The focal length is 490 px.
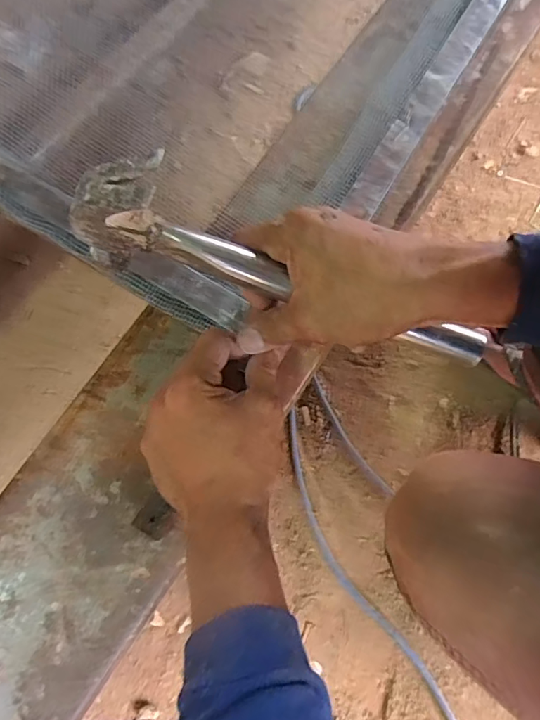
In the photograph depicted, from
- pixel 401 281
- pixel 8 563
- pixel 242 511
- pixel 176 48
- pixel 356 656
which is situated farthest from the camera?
pixel 176 48

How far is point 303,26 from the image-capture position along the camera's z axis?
3.295 feet

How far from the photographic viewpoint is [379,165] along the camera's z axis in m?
0.43

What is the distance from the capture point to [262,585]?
0.27 meters

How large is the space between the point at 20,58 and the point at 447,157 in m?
0.99

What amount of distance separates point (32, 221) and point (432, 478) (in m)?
0.39

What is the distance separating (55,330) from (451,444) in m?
0.65

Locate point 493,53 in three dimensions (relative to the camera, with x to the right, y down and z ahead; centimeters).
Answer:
(22.4, -30.6, 48.9)

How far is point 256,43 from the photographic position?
997 millimetres

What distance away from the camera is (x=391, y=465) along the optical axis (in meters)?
0.70

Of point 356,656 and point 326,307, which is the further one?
point 356,656

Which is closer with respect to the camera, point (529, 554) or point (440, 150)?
point (529, 554)

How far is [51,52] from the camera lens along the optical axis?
39.98 inches

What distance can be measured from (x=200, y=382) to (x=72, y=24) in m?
1.15

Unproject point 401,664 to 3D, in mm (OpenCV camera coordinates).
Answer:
(165, 385, 619)

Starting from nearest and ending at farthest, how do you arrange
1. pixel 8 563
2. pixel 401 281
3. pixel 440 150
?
pixel 401 281 < pixel 8 563 < pixel 440 150

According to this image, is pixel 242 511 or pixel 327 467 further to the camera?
pixel 327 467

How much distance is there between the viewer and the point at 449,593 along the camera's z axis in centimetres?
35.0

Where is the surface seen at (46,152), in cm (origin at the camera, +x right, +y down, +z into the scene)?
(-31.7, -29.4, 69.6)

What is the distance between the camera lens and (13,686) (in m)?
0.35

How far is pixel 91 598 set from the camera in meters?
0.37

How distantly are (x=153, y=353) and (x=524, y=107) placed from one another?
35.83 inches

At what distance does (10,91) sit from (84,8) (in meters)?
0.27
